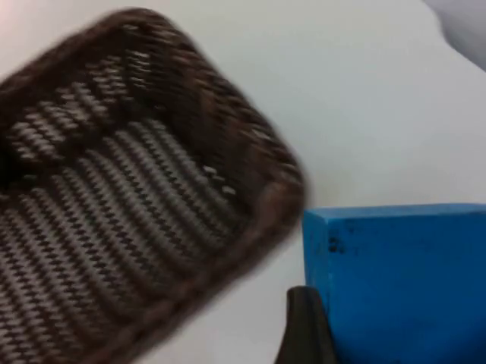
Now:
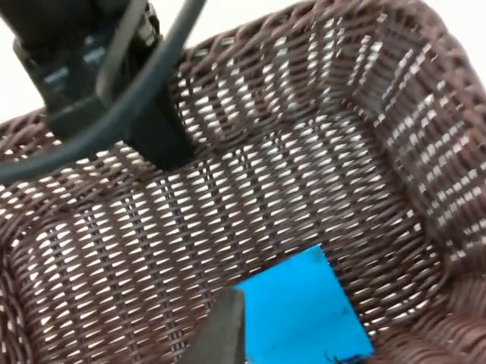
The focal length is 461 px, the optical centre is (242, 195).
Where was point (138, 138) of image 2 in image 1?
out of view
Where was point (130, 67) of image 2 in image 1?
out of view
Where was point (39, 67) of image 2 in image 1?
out of view
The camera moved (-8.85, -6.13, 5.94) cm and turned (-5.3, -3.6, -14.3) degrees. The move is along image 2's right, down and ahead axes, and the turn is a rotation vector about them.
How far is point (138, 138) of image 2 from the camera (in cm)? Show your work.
In image 1: out of view, so can't triangulate
Estimated depth ≈ 24.4 cm
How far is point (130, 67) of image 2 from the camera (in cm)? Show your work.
In image 1: out of view, so can't triangulate
Estimated depth ≈ 21.4 cm
